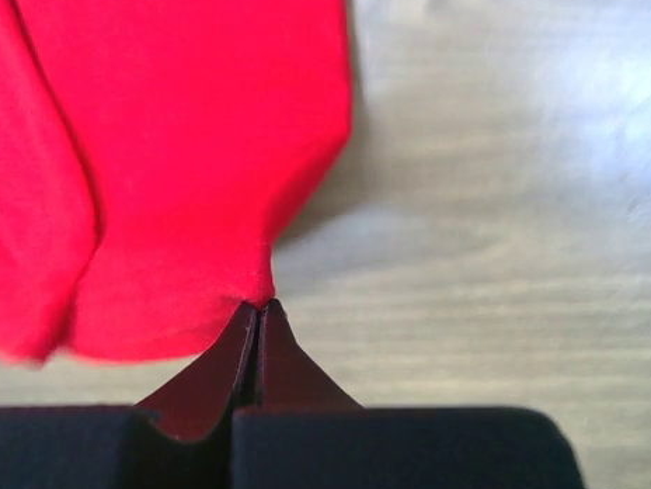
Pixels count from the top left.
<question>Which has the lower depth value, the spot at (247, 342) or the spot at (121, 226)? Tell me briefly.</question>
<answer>Should be the spot at (247, 342).</answer>
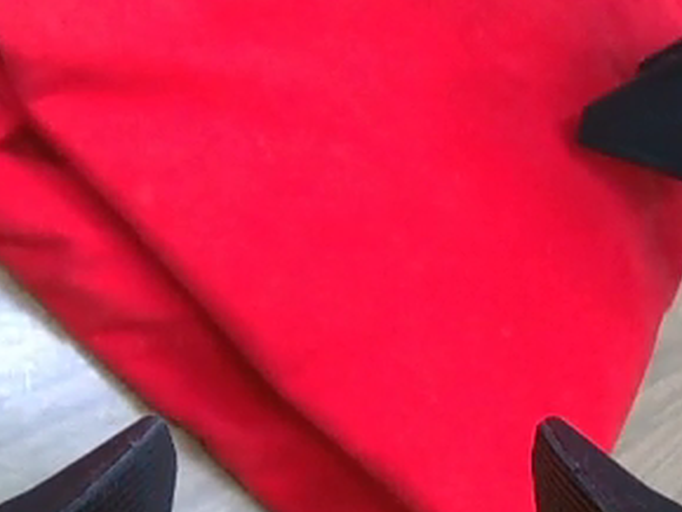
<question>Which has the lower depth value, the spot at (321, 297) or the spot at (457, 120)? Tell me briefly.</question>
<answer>Should be the spot at (321, 297).</answer>
